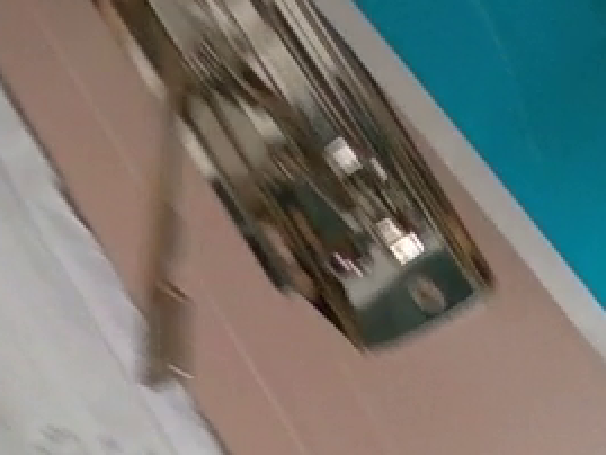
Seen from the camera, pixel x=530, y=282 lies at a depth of 16.3 centimetres.
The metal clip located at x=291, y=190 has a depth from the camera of 17.8 centimetres.
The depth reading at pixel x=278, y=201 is 18.0 centimetres.
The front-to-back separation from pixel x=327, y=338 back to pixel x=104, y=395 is 2.8 centimetres.
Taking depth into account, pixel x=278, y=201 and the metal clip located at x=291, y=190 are 0.4 centimetres apart.
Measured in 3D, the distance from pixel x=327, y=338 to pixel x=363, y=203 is 2.9 centimetres.
